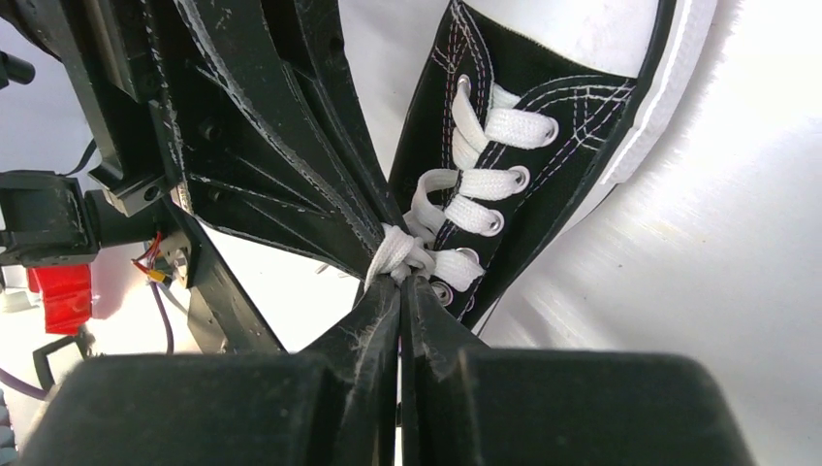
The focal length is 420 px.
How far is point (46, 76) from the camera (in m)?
0.563
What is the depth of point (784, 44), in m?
0.116
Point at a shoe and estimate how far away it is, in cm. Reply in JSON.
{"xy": [554, 78], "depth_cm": 11.9}
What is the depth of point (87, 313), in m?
0.857
